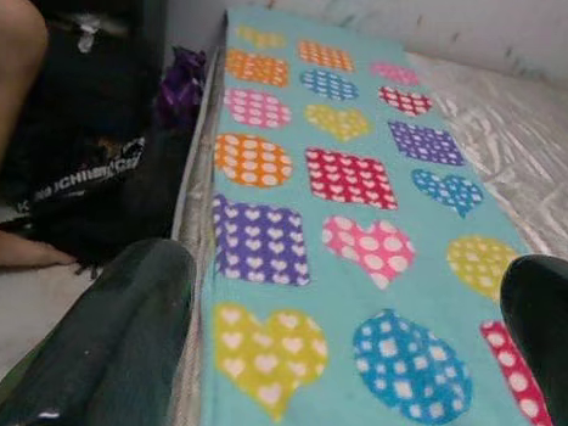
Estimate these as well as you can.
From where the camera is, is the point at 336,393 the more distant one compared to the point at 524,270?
yes
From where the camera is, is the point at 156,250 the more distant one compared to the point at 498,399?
no
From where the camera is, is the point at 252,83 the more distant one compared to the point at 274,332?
yes
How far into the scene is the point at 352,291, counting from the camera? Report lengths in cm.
56.4 cm
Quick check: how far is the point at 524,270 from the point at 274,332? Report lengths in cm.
41.8 cm
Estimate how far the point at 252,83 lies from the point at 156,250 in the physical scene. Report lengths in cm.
88.5 cm
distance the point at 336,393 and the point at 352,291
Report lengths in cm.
14.4 cm
